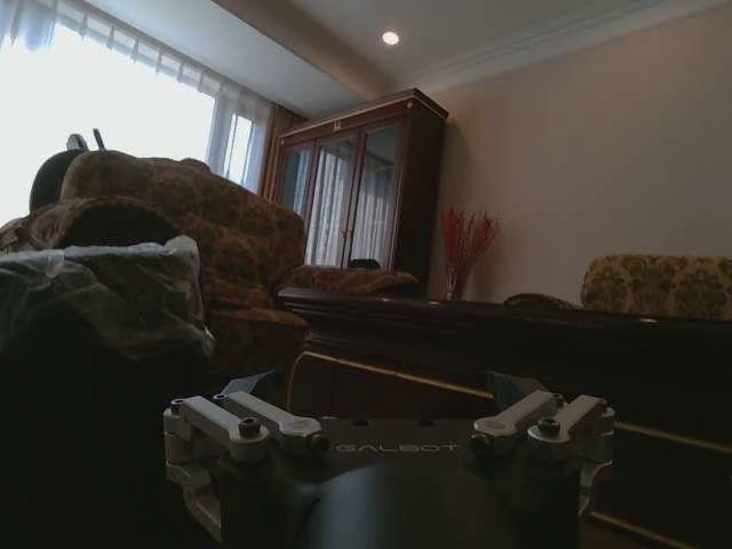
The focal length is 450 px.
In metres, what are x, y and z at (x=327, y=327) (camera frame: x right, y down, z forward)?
(-0.055, 0.081, 0.722)

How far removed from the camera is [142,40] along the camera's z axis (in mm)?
3325

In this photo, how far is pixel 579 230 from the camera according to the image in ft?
8.350

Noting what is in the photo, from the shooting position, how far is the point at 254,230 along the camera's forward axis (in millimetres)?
1870

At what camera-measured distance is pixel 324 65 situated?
11.052 feet

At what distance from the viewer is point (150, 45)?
3.365m

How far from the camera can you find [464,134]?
3.211m

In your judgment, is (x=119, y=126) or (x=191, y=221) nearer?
(x=191, y=221)

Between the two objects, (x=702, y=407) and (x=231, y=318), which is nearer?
(x=702, y=407)

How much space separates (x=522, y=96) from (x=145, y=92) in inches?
108.20

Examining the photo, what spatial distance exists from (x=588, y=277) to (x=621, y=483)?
198.9cm

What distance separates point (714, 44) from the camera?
7.408 ft

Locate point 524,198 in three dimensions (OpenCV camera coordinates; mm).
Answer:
(1020, -497, 2808)

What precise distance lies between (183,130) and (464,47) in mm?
2274

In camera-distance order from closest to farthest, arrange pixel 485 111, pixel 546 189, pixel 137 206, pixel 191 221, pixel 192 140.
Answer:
pixel 137 206
pixel 191 221
pixel 546 189
pixel 485 111
pixel 192 140

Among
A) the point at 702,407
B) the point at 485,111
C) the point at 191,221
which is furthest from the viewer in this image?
the point at 485,111

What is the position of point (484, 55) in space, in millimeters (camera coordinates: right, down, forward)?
(876, -1591, 3188)

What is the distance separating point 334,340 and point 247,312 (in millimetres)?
537

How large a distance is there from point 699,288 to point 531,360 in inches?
73.35

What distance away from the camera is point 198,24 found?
9.903ft

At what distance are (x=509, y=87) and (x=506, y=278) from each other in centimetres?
132.1

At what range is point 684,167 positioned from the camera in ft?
7.366

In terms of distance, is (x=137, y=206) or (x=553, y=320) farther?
(x=137, y=206)
